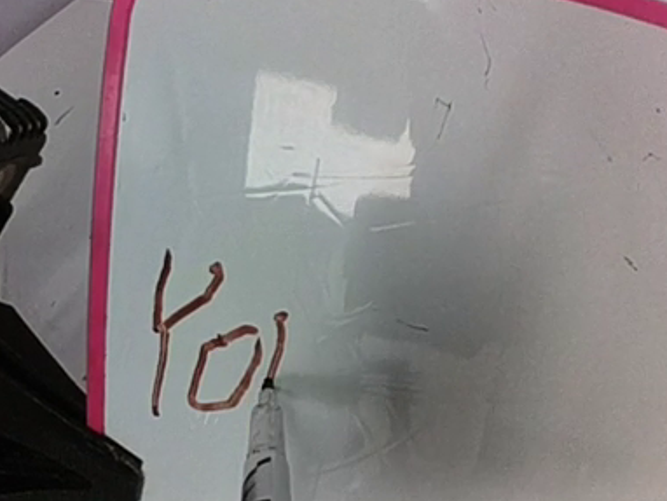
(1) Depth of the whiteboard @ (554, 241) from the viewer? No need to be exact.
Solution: Approximately 0.13 metres.
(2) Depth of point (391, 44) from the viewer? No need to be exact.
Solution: Approximately 0.13 metres.
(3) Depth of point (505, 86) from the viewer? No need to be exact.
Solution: Approximately 0.12 metres.
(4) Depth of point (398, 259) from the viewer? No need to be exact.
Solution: Approximately 0.14 metres.
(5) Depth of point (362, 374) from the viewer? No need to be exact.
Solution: Approximately 0.15 metres.
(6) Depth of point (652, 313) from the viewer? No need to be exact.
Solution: Approximately 0.13 metres.
